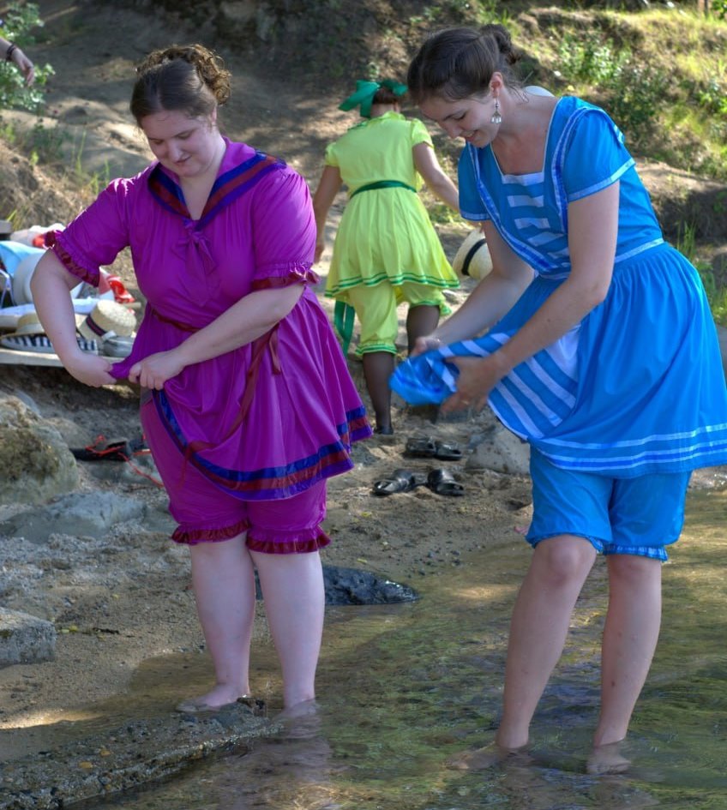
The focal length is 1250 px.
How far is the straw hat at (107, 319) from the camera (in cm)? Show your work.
Edge pixels: (80, 325), (136, 325)
Actual size ~ 31.1 cm
Size in pixels = 136 - 80 = 56 px
Distance from the camera = focal length * actual size / size in pixels = 1250 * 31.1 / 56 = 694.2 cm
